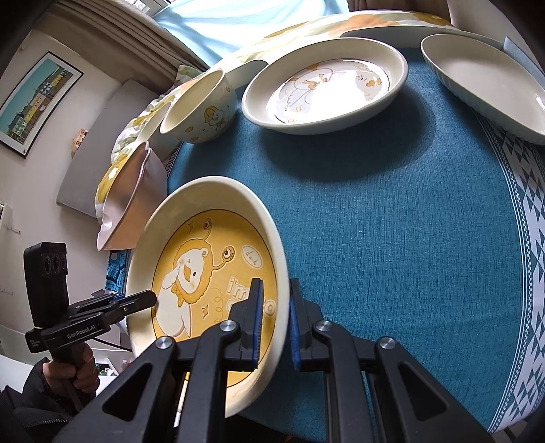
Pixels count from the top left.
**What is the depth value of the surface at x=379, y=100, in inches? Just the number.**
4.6

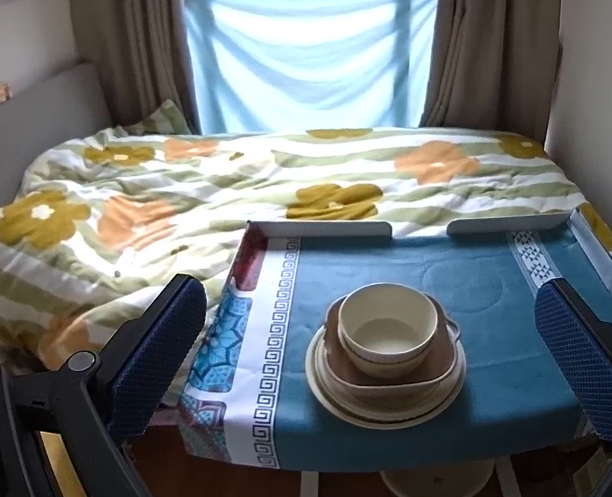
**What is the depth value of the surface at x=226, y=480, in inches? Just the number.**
39.7

